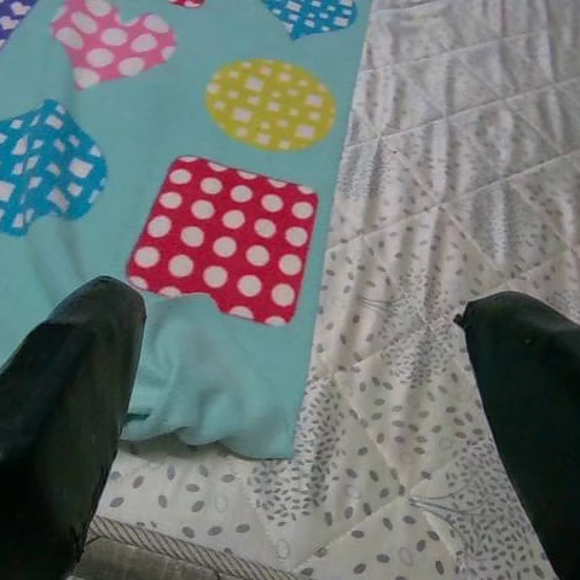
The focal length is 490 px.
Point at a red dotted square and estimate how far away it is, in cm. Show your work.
Location: (228, 232)
Endpoints: (148, 217), (306, 260)
Apparent size = √((306 - 148)² + (260 - 217)²) = 164 px
Actual size ≈ 13.9 cm
Depth = focal length · actual size / apparent size = 490 · 13.9 / 164 = 41.5 cm
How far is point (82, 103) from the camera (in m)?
0.463
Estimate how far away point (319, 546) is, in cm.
32.2
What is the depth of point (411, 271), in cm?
44.6
